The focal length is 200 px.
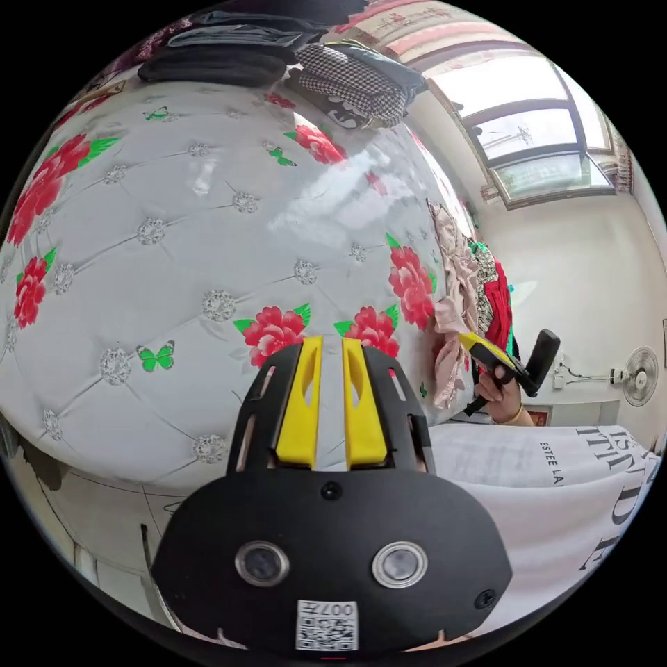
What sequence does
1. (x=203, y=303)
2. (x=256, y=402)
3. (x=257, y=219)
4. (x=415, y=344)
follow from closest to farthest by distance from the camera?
(x=256, y=402), (x=203, y=303), (x=257, y=219), (x=415, y=344)

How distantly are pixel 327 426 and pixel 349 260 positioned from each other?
230mm

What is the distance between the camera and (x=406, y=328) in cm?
35.6

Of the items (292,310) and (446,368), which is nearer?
(292,310)

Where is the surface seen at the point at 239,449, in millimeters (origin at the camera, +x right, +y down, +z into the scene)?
(-35, 40, 61)

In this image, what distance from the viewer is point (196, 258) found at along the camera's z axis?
153 mm

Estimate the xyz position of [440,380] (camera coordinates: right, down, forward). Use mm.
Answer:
(231, 88, 391)

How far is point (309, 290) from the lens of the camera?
0.755 ft

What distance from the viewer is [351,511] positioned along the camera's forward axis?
0.133ft

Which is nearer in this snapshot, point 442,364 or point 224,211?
point 224,211

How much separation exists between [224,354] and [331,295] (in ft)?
0.485

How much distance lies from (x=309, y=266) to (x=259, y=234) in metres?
0.072

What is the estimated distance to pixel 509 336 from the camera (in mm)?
730

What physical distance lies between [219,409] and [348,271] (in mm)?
237

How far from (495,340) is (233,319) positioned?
0.947 m

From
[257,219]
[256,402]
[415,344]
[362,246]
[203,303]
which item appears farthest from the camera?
[415,344]

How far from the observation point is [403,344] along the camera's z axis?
1.126 feet

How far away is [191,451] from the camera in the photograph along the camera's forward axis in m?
0.132

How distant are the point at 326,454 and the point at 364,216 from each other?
388 millimetres

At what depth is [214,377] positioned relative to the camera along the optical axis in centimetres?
15.7

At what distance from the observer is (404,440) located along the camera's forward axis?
0.066m

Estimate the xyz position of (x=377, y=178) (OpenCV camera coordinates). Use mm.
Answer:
(105, -403, 383)

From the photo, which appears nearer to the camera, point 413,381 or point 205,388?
point 205,388
